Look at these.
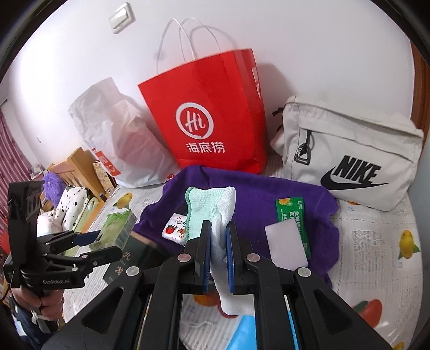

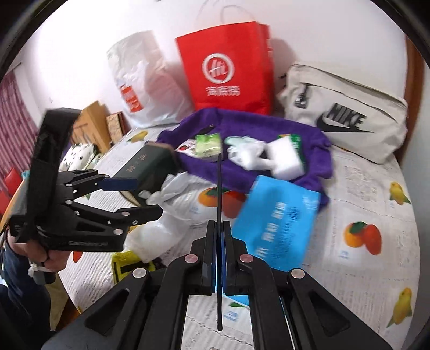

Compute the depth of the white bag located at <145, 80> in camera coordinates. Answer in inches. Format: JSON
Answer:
{"result_in": 14.3}
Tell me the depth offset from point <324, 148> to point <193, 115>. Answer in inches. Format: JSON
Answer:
{"result_in": 7.1}
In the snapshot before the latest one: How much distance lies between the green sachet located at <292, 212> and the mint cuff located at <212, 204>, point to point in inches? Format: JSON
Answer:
{"result_in": 7.9}
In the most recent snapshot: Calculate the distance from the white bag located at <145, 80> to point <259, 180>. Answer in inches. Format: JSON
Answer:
{"result_in": 16.1}
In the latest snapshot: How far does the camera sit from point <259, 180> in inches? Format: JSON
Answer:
{"result_in": 8.3}
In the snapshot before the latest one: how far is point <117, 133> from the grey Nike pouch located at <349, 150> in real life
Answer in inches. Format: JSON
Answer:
{"result_in": 18.9}
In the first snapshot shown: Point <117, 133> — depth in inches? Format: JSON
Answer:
{"result_in": 12.9}
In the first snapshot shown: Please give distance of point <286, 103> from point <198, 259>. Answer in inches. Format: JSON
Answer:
{"result_in": 12.3}
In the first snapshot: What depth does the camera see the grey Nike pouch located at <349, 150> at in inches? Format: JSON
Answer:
{"result_in": 8.3}
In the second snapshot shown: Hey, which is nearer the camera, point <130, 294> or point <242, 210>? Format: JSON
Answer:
{"result": "point <130, 294>"}
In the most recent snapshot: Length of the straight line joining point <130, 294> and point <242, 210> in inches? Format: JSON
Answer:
{"result_in": 6.0}
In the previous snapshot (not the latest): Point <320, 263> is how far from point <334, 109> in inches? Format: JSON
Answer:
{"result_in": 9.6}
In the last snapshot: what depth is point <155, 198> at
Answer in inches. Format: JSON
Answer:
{"result_in": 10.5}
